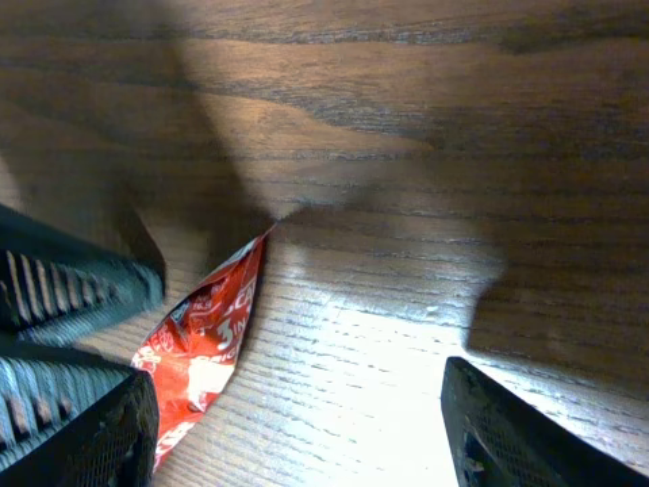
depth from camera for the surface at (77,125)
15.5 centimetres
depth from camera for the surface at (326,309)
12.3 centimetres
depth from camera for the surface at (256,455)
14.6 centimetres
